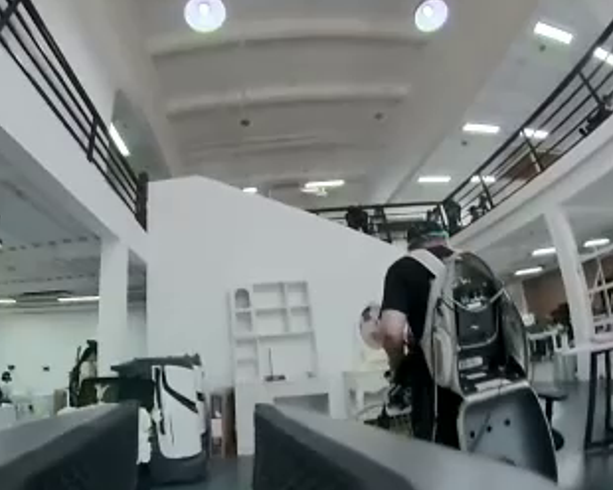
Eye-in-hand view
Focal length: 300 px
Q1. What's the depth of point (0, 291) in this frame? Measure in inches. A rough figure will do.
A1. 168 in

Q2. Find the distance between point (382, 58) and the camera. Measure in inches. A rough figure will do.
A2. 264 in

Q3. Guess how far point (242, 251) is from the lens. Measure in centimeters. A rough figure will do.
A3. 420 cm

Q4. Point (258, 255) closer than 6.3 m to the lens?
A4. yes

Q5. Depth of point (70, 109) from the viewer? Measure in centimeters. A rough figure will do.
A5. 217 cm

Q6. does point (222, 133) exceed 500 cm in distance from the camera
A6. yes

